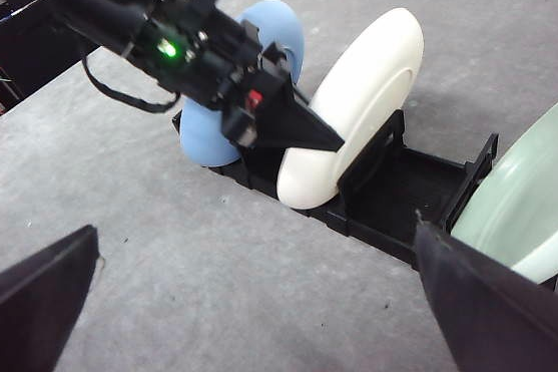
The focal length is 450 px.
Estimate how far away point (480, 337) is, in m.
0.09
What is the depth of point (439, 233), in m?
0.11
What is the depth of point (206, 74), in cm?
32.2
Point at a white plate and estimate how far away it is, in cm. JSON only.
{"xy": [359, 100], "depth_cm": 33.8}
